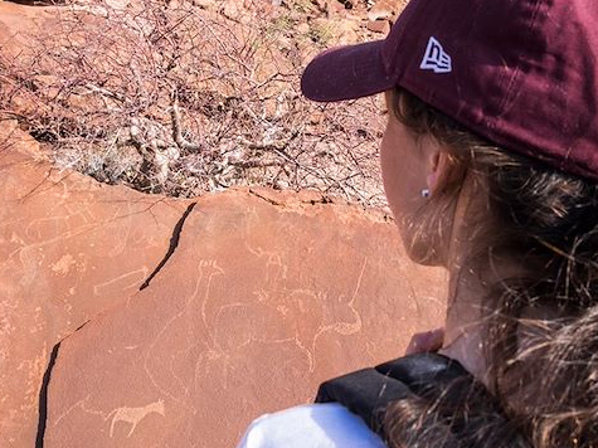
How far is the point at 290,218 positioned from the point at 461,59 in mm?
1738

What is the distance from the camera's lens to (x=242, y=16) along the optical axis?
7.22 metres

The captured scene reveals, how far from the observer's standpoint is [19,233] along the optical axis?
98.7 inches

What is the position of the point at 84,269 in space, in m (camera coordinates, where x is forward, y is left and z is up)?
(2.42, 0.75, -0.16)

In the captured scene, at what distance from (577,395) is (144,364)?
1.61 meters

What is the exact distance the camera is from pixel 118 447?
1.89 m

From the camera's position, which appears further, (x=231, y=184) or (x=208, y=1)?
(x=208, y=1)

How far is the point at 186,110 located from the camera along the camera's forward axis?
14.4ft

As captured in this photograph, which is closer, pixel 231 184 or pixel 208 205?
pixel 208 205

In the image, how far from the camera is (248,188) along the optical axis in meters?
2.76

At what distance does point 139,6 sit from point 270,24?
152cm

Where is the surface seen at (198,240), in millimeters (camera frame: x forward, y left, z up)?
(2432, 358, -62)

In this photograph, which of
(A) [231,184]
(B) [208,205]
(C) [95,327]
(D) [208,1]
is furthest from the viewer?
(D) [208,1]

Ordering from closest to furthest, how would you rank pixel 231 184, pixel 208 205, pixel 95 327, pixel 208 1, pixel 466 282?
pixel 466 282
pixel 95 327
pixel 208 205
pixel 231 184
pixel 208 1

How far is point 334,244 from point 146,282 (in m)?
0.67

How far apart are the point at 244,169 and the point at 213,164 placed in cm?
23

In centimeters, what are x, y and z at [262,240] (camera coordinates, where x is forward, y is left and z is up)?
(243, 13, -6)

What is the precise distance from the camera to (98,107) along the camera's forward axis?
12.8 feet

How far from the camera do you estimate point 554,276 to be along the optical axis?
29.0 inches

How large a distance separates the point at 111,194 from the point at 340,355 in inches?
46.1

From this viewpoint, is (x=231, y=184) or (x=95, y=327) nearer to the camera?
(x=95, y=327)

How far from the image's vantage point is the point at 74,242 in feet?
8.19

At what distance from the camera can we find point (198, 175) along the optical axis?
3721mm
